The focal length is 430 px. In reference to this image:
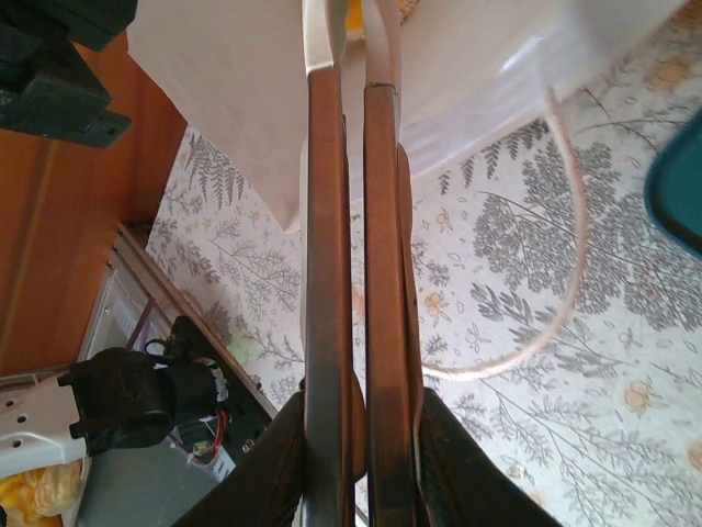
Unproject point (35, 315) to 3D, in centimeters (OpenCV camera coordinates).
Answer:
(-48.1, 7.3, 64.1)

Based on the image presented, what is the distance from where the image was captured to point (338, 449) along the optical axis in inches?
2.89

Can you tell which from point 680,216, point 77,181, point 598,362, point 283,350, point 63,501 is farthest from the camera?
point 63,501

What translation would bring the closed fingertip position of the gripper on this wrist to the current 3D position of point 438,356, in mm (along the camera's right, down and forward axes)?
(65, 37, 237)

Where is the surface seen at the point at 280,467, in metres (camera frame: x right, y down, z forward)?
(-0.011, 0.029, 0.063)

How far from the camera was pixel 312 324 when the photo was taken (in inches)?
3.14

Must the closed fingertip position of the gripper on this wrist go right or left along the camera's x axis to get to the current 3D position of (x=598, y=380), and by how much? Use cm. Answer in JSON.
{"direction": "right", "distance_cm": 15.2}

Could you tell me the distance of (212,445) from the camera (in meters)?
0.484

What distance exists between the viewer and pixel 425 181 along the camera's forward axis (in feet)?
1.132

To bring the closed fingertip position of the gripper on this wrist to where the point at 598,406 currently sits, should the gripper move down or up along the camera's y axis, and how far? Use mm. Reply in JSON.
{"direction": "down", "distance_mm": 55}

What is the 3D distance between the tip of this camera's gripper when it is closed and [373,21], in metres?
0.089

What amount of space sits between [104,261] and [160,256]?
15.3 cm

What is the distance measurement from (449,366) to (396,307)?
26.5 centimetres

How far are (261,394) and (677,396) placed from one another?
35.8cm

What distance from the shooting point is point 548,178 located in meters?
0.287

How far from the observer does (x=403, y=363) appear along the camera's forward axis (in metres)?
0.077

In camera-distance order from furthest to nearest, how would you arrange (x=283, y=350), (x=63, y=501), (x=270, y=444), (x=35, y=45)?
1. (x=63, y=501)
2. (x=283, y=350)
3. (x=35, y=45)
4. (x=270, y=444)

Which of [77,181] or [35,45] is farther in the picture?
[77,181]

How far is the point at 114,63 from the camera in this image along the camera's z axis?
52.3 centimetres

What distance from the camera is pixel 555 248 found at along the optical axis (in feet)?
0.930

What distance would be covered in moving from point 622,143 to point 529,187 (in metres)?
0.060

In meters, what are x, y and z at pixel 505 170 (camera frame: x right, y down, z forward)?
(0.109, -0.069, 0.305)

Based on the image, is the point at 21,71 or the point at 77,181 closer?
the point at 21,71

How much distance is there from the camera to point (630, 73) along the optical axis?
0.854ft

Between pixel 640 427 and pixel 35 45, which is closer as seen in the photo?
pixel 35 45

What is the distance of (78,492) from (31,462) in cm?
43.8

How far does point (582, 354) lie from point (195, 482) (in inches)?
18.55
